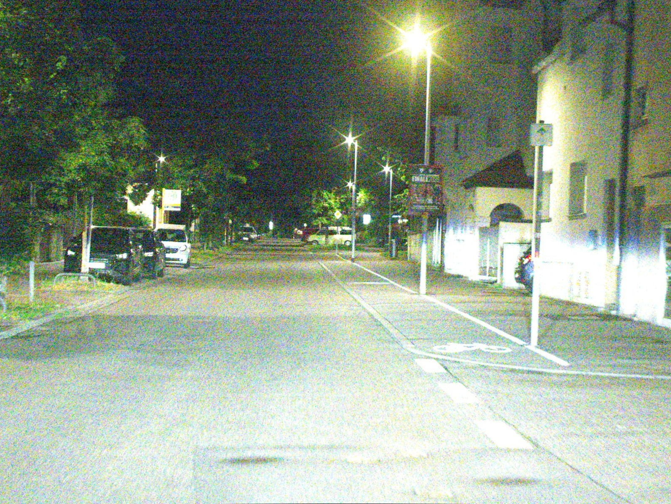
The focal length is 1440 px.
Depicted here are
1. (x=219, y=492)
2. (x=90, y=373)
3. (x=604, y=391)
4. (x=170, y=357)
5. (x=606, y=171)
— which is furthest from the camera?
(x=606, y=171)

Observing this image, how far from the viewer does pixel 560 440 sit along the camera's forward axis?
1067cm

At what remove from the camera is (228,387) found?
1413 centimetres

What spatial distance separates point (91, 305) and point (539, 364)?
12.5 meters

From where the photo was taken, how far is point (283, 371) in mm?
15555

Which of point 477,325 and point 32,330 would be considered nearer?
point 32,330

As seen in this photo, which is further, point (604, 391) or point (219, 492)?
point (604, 391)

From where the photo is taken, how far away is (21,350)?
58.1 feet

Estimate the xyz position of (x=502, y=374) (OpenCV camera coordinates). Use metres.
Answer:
(1.80, 1.31, 15.50)

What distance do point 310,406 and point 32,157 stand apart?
42.5 ft

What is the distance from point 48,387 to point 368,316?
40.5 ft

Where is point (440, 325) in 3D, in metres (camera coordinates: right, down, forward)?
(1.64, 1.14, 22.50)

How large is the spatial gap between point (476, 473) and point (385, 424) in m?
2.24

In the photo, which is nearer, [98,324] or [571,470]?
[571,470]

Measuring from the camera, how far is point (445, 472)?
9.24 m

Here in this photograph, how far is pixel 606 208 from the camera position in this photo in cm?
2773

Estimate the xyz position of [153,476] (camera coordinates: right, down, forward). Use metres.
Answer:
(-1.15, 1.40, 9.03)

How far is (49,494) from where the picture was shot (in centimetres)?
840

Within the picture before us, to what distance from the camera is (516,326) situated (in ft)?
73.6

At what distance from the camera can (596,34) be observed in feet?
100

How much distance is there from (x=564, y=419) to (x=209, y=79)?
2259 inches

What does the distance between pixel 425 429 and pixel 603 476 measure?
237 centimetres

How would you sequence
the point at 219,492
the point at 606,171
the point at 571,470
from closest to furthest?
1. the point at 219,492
2. the point at 571,470
3. the point at 606,171
